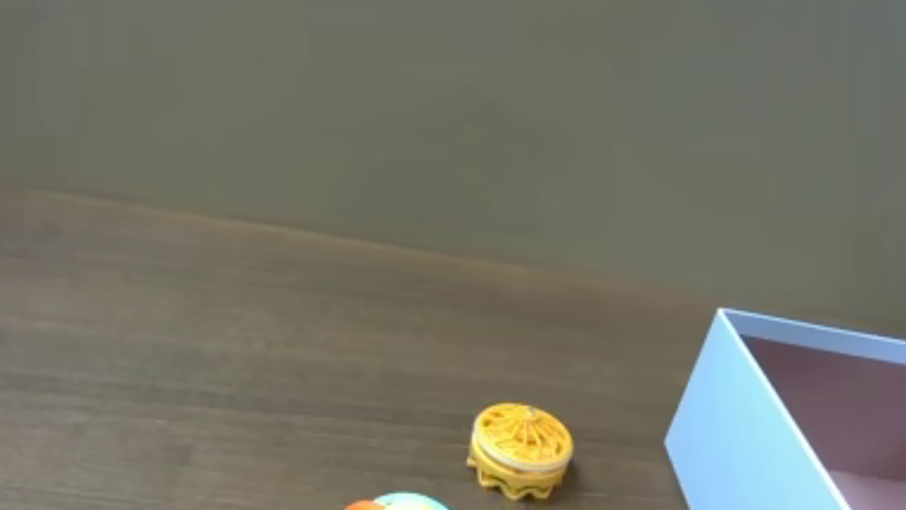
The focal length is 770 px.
the depth at the yellow spoked wheel toy seen at (520, 440)? Use centimetres. Answer: 38.4 cm
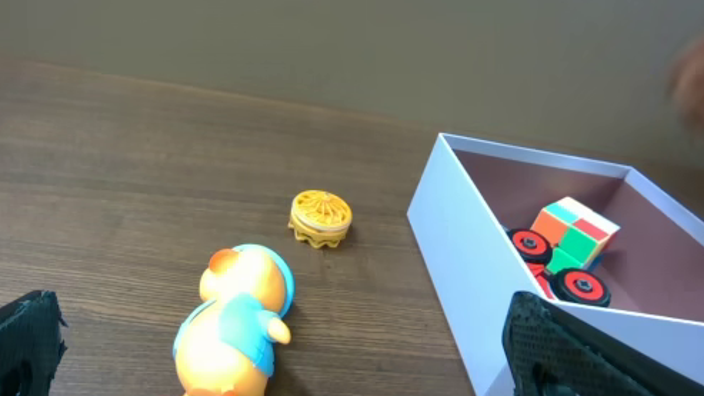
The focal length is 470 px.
the depth at the yellow spoked wheel toy seen at (320, 212)? Use centimetres. Answer: 38.4 cm
